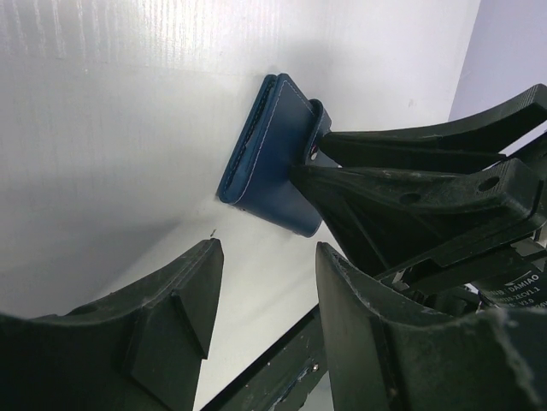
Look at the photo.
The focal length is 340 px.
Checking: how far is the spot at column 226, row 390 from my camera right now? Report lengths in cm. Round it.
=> 25 centimeters or so.
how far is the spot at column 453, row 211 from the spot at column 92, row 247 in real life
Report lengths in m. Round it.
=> Roughly 0.14 meters in a straight line.
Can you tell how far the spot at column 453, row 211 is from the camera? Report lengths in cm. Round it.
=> Estimated at 13 centimeters.
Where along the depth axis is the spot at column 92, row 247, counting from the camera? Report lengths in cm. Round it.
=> It's roughly 13 centimeters from the lens.
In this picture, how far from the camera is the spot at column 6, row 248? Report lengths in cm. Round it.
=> I'd say 11 centimeters.
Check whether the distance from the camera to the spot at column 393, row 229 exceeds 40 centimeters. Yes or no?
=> no
